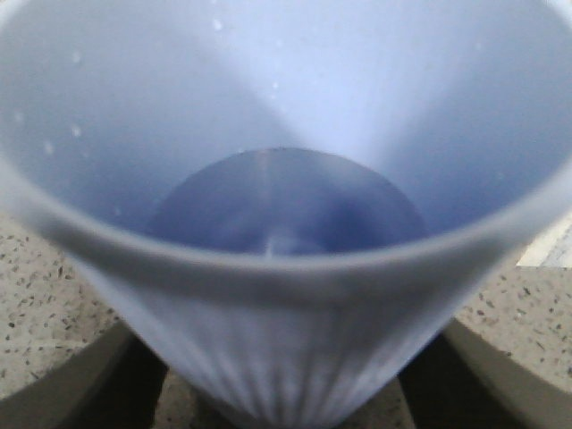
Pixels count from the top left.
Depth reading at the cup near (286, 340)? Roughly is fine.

6 cm

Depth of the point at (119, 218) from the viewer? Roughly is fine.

9 cm

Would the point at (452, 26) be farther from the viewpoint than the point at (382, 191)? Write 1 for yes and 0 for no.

0

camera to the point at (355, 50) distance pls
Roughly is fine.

10 cm

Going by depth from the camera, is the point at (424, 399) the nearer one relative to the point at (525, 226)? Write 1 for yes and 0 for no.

0

